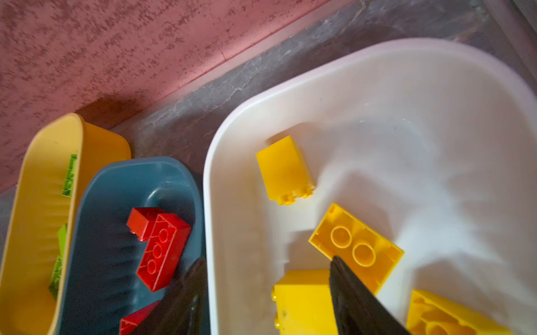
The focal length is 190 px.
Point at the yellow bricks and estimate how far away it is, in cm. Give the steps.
Location: (284, 171)
Edges: (273, 143), (295, 199)
Span in the image = sqrt((295 - 273)^2 + (199 - 143)^2) = 60 px
True span: about 4.4 cm
Depth = focal length * true span / span in the image = 190 * 4.4 / 60 = 13.9 cm
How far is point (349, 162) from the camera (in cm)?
15.3
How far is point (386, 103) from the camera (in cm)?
13.3
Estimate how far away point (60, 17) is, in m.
0.176
